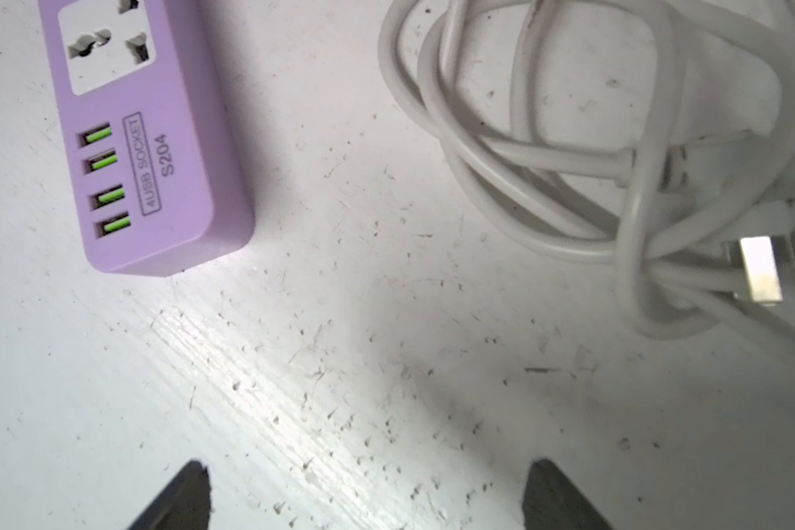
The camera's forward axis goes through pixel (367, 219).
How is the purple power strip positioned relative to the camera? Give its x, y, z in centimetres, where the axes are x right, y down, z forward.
[-6.8, -0.2, 15.2]
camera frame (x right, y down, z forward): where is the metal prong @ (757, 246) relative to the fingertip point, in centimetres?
[10.7, -4.4, 3.2]
